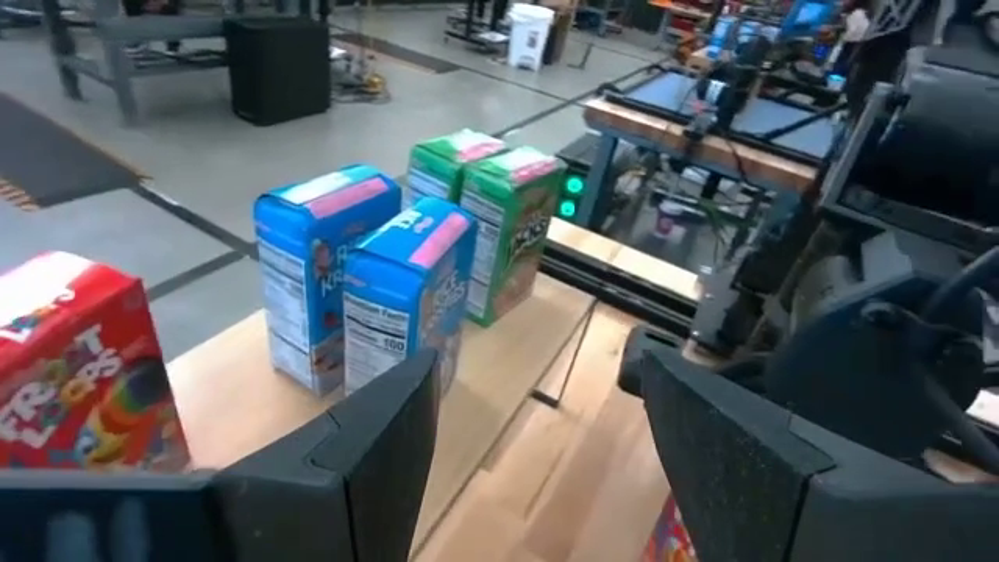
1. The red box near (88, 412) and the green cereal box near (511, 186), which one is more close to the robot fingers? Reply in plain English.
My pick is the red box.
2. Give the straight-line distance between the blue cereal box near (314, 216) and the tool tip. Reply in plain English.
About 18.4 centimetres from the blue cereal box near (314, 216).
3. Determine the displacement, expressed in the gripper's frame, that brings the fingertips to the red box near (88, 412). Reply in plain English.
Using the gripper's own axes, the move from the fingertips to the red box near (88, 412) is 17.0 centimetres left, 5.6 centimetres down and 6.7 centimetres forward.
